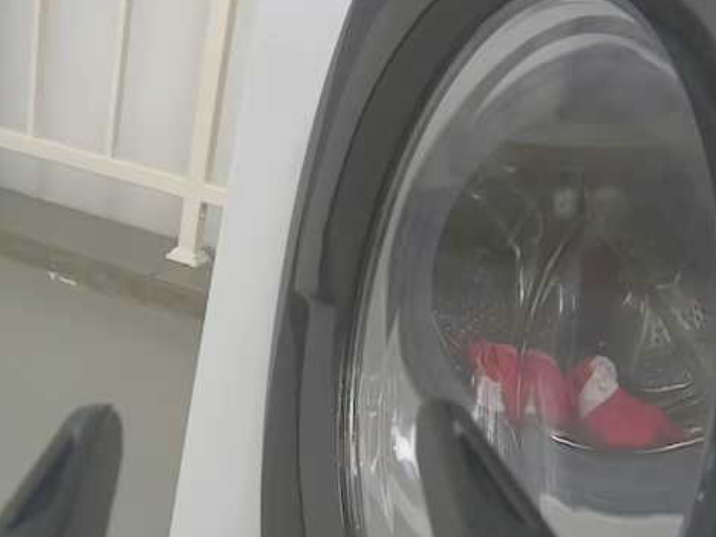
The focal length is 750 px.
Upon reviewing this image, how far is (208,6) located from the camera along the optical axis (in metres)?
1.117

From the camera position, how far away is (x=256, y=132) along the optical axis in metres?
0.519

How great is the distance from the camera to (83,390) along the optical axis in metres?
0.987

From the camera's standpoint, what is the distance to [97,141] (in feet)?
4.045

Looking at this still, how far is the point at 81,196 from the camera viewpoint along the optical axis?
4.359 feet

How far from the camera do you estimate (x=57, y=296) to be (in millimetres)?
1227

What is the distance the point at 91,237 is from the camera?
129.7cm

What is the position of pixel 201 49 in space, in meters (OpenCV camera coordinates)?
(-0.241, -0.337, 1.149)

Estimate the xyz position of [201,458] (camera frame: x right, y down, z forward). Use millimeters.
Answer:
(-129, 160, 606)

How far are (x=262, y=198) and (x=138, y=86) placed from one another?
75.5 centimetres

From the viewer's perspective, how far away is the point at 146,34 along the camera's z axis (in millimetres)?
1151

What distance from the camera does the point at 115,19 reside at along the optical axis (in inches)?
44.94

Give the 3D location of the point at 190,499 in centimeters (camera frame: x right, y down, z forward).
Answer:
(-14.2, 20.0, 62.0)
